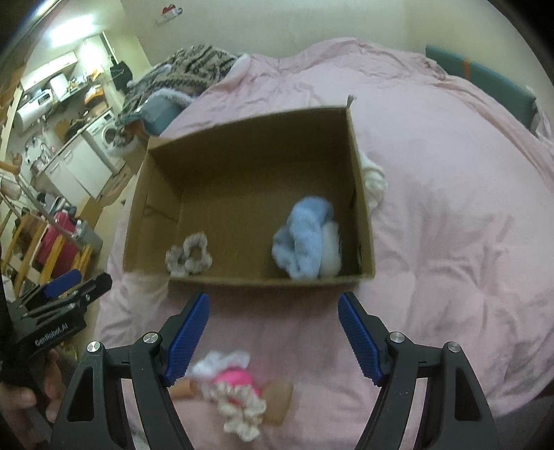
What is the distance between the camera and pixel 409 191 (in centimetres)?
28.4

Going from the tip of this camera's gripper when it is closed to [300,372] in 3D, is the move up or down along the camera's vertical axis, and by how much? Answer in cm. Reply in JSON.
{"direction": "down", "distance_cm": 9.8}

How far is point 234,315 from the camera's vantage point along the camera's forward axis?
0.244 meters

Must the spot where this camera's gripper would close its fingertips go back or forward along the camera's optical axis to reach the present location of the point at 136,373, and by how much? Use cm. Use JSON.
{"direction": "back", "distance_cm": 7.9}

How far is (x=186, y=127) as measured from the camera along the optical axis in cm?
53.4

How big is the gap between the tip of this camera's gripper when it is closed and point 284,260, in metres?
0.104

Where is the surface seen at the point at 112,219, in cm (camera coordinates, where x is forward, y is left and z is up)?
(148.8, 146.1, 18.2)

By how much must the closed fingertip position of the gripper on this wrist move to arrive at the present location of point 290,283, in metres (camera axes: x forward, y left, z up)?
(0.041, -0.011, 0.001)

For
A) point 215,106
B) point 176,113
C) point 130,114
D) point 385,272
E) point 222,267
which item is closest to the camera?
point 385,272

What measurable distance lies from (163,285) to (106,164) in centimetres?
283.2

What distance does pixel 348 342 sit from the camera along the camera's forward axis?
186mm

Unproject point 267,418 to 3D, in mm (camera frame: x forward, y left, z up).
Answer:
(147, 8, -167)

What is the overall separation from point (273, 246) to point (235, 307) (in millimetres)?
88

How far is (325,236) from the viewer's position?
8.59 inches

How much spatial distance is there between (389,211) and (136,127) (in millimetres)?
670

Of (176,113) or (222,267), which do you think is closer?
(222,267)

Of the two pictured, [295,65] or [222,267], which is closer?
[222,267]

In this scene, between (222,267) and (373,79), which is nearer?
(222,267)

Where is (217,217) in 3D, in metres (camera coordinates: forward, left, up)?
(0.314, 0.088, 0.034)

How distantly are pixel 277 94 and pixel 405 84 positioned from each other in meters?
0.578

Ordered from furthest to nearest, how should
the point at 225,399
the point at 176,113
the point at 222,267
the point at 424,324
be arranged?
the point at 176,113, the point at 222,267, the point at 424,324, the point at 225,399

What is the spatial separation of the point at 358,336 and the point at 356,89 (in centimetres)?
84.9

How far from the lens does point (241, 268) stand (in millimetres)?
279

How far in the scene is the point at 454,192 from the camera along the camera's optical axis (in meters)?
0.251

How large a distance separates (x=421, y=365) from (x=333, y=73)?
3.842ft

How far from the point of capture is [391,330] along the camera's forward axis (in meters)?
0.180

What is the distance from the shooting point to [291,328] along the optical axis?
0.218 metres
